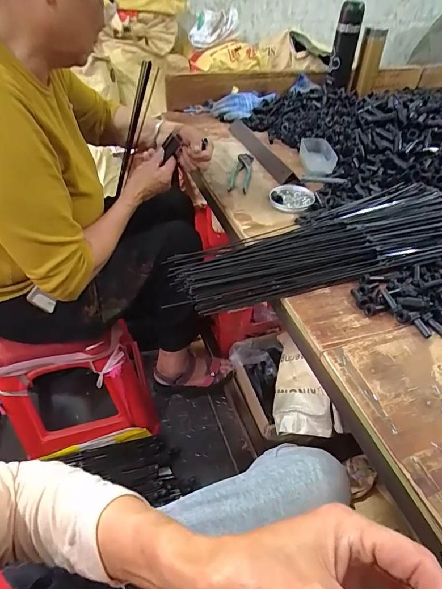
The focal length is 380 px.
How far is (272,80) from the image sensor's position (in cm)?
115.7

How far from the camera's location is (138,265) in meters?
0.839

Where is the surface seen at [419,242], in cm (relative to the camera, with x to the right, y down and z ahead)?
(33.0, -8.3, 63.3)

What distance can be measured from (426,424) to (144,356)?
1.138 m

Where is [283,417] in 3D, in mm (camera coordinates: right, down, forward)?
(156, 307, 899)

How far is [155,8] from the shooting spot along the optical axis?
195.7 cm

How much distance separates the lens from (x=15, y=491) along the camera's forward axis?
30.8 cm

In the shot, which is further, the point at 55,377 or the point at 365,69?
the point at 55,377

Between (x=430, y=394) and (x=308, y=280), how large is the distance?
239 mm

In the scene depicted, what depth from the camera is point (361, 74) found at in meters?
1.169

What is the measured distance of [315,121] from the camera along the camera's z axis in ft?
3.193

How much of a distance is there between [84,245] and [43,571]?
0.480 meters

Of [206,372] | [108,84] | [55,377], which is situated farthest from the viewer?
[108,84]

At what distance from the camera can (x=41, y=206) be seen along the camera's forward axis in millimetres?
596

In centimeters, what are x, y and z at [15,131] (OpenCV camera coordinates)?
(-28.0, -21.6, 56.4)

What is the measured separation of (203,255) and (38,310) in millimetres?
364

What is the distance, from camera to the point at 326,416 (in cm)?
85.0

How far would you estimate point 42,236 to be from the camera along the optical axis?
60.9cm

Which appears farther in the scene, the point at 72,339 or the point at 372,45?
the point at 372,45

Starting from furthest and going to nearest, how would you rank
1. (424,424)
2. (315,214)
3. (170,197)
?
1. (170,197)
2. (315,214)
3. (424,424)

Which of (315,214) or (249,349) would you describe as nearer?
(315,214)

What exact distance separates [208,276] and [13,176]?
305 millimetres

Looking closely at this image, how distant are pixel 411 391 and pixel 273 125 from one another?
81.1cm
